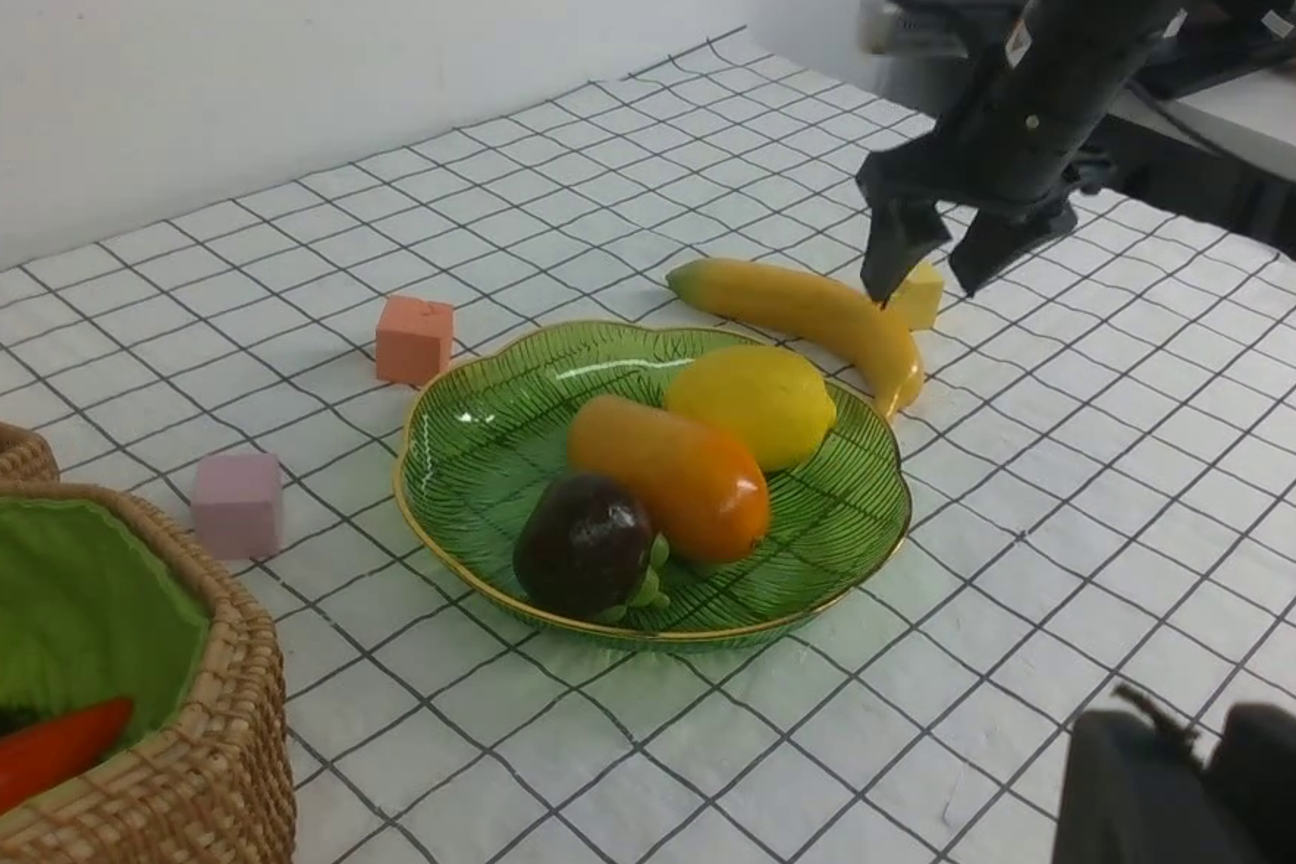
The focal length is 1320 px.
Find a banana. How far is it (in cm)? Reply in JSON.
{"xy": [774, 297], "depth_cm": 84.0}
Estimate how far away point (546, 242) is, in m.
0.93
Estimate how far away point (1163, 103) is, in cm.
141.6
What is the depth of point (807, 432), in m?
0.68
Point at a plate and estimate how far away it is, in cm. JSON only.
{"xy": [488, 421], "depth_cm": 70.9}
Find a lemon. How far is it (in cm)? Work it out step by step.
Position in the image: (749, 389)
Edges: (697, 359), (822, 438)
Size in the image = √((822 - 697)² + (438 - 359)²) = 148 px
Actual size ≈ 7.7 cm
Distance = focal length · actual size / size in the image = 1320 · 7.7 / 148 = 68.7 cm
